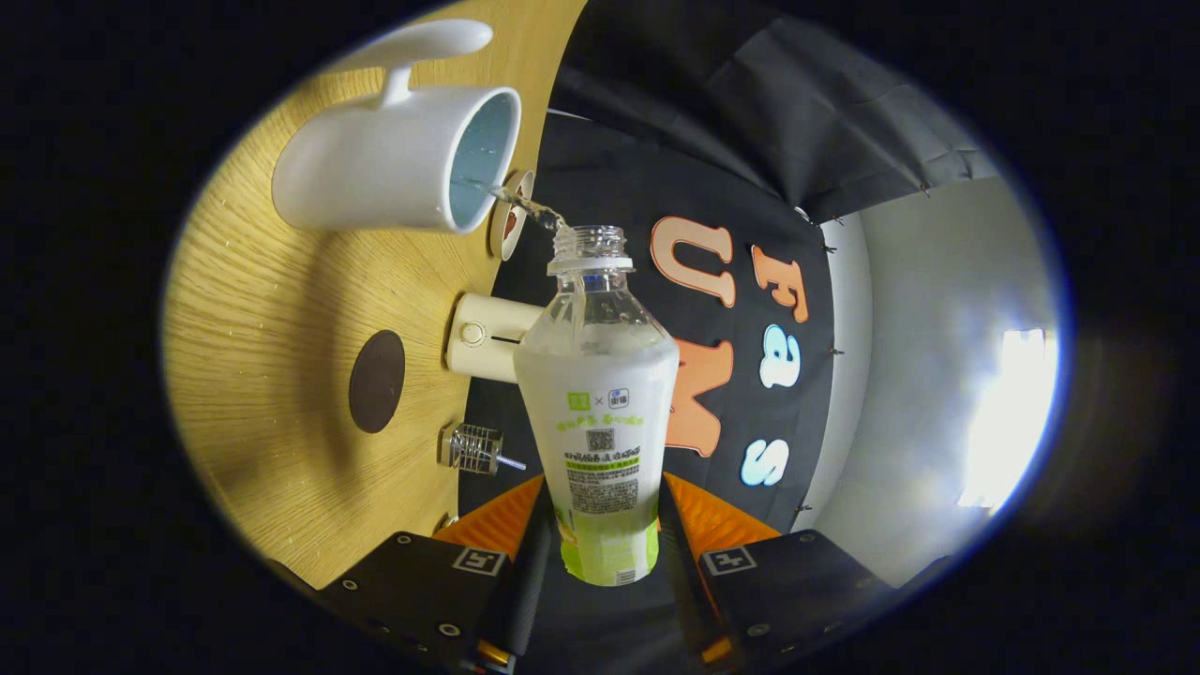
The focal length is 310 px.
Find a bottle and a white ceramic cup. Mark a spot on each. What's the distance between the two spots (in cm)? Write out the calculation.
Bottle: pixel (597, 352), depth: about 8.7 cm
White ceramic cup: pixel (394, 162), depth: about 4.7 cm
Difference in the image plane: about 7.3 cm
Depth difference = 8.7 - 4.7 = 4.0 cm
Straight-line distance = sqrt(difference in the image plane^2 + depth difference^2) = sqrt(7.3^2 + 4.0^2) = 8.3 cm
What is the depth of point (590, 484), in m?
0.10
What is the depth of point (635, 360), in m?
0.09
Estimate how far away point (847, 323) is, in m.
1.33
